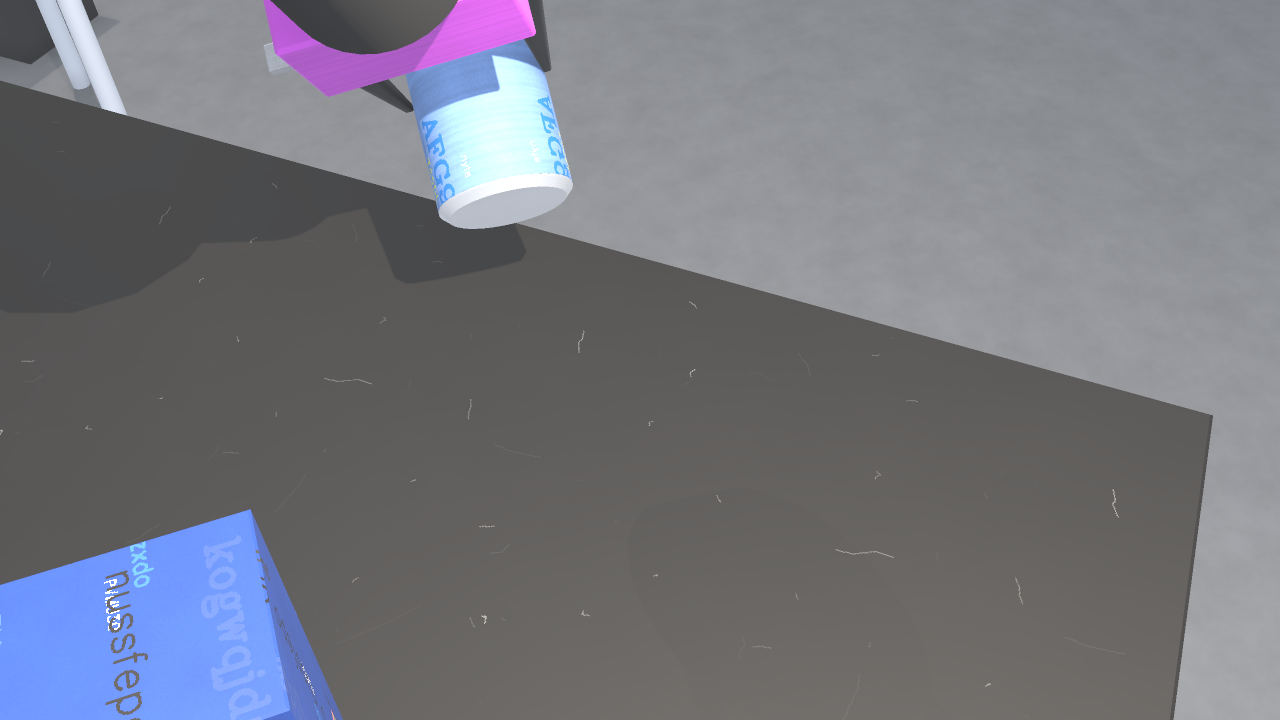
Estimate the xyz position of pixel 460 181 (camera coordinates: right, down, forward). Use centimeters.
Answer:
(-8.2, -8.2, 53.9)

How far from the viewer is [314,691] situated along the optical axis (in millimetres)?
378

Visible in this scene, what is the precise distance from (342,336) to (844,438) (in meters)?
0.287

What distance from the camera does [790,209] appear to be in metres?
1.719

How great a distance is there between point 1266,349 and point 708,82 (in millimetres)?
930

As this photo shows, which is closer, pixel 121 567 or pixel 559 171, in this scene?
pixel 121 567

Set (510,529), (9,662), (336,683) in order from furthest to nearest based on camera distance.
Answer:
(510,529) > (336,683) > (9,662)

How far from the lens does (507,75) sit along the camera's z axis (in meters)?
0.544

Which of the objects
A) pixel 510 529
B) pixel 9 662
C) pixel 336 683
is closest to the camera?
pixel 9 662

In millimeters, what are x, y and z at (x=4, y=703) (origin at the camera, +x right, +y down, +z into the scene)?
(-166, 90, 307)

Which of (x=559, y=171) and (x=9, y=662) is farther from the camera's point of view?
(x=559, y=171)

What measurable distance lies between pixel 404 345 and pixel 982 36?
64.44 inches

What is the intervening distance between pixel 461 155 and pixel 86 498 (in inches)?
10.34

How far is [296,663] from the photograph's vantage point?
0.351 metres

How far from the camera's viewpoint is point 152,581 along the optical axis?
0.332m

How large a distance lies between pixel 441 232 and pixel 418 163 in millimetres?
1124

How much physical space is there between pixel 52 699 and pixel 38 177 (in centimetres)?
56.6

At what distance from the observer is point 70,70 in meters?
1.936

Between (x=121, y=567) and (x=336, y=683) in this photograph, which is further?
(x=336, y=683)

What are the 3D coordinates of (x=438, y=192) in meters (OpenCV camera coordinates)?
(-0.095, -0.079, 0.552)

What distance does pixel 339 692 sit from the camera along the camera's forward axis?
0.519 metres

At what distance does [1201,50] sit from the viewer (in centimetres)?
198.5

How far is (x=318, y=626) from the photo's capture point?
542mm
